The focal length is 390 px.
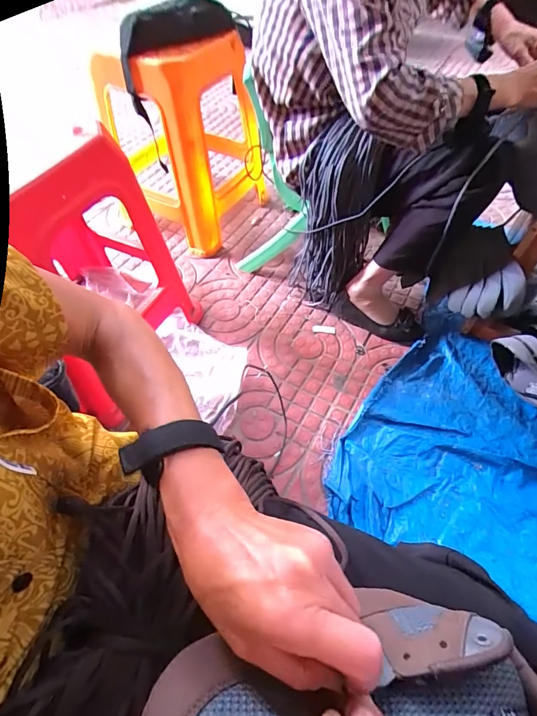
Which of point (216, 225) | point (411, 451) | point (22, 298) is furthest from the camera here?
point (216, 225)

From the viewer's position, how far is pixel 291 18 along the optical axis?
615 mm

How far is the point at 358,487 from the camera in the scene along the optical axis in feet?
2.432

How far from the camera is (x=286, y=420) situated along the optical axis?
848 millimetres

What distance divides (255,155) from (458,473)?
0.953 m

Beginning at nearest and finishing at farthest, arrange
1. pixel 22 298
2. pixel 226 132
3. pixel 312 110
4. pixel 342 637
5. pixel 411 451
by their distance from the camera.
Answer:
pixel 342 637, pixel 22 298, pixel 312 110, pixel 411 451, pixel 226 132

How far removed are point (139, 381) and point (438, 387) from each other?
0.765 meters

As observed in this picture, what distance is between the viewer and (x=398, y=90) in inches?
22.41

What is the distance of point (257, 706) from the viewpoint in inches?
7.68

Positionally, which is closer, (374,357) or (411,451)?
(411,451)

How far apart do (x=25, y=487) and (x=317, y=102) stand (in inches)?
29.16

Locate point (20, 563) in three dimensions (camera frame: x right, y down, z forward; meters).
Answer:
(-0.161, 0.133, 0.253)

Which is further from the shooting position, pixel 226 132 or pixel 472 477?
pixel 226 132

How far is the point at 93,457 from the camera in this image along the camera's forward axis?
14.34 inches

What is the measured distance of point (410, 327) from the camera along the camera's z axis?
37.18 inches

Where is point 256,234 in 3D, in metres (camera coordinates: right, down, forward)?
(-0.037, -0.382, 1.206)

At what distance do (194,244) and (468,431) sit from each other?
86.4 centimetres

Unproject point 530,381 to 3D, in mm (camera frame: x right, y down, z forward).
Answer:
(550, 50, 817)

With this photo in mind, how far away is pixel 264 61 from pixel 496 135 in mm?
424

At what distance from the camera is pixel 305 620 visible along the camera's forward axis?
0.553ft

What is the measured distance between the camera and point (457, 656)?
0.191 m

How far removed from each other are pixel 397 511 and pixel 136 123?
103.2 centimetres

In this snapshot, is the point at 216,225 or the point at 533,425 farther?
the point at 216,225
